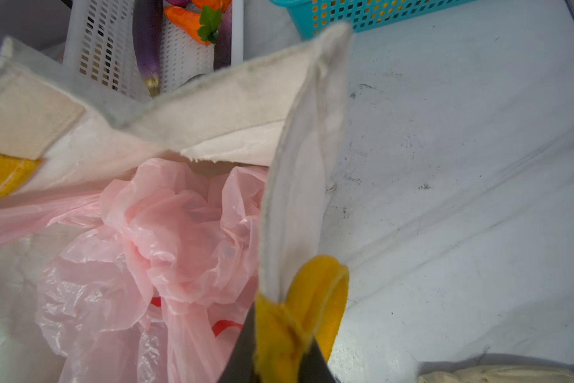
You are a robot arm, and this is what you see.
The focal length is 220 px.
Question: In camera terms, does the TCP go up or down to point at the teal basket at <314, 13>?
a: up b: down
Answer: a: up

Question: How far does the yellow strap at <288, 323> sit to either side of the jaws?
Answer: right 5 millimeters

Question: What distance along the pointing axis separates the jaws from the teal basket?
a: 151 millimeters b: 762 millimeters c: 444 millimeters d: 259 millimeters
Answer: d: 259 millimeters

Question: Give the horizontal offset in the image from the fingertips to the teal basket.
a: right 54 millimeters b: left 54 millimeters
Answer: a: right 54 millimeters

